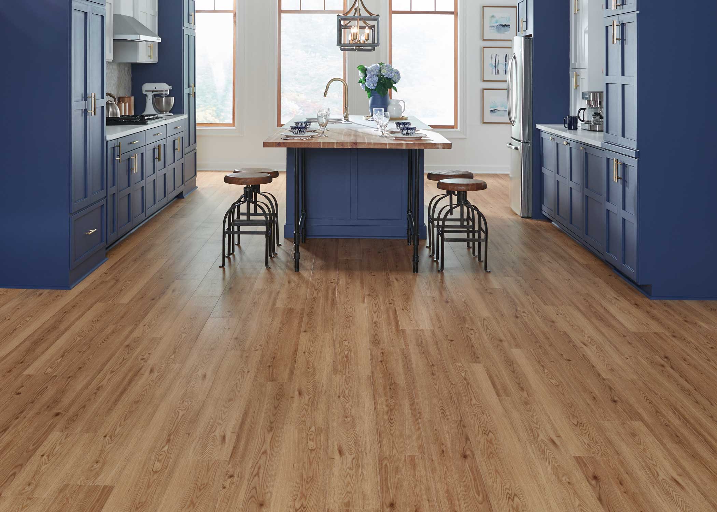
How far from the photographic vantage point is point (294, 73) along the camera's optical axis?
1024 centimetres

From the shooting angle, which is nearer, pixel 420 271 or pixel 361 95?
pixel 420 271

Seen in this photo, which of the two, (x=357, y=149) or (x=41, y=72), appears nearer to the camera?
(x=41, y=72)

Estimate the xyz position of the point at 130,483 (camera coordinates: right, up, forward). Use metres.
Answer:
(-0.72, -0.72, 2.32)

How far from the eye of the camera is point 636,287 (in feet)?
15.3

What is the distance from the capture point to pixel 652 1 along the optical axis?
4.18 meters

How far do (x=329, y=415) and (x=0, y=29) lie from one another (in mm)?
3169

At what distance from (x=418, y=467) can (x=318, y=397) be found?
0.68 m

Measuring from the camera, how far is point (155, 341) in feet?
12.0

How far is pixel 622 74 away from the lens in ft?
14.9

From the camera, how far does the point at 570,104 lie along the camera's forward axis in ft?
22.8

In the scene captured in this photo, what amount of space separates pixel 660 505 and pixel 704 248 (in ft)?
8.44

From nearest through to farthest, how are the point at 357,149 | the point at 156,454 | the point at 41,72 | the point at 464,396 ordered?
1. the point at 156,454
2. the point at 464,396
3. the point at 41,72
4. the point at 357,149

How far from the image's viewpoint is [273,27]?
32.7 ft

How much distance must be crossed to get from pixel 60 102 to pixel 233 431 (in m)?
2.69

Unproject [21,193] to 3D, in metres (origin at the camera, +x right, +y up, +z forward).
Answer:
(-2.05, 0.38, 4.49)

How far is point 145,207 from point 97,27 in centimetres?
198

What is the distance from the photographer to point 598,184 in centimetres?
514

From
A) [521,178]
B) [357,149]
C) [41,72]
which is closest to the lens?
[41,72]

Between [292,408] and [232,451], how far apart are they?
0.40 metres

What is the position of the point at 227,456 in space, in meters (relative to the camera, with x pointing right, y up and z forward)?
(-0.44, -0.68, 2.51)

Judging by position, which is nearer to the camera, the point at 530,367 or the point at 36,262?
the point at 530,367

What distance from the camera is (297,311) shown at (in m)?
4.18
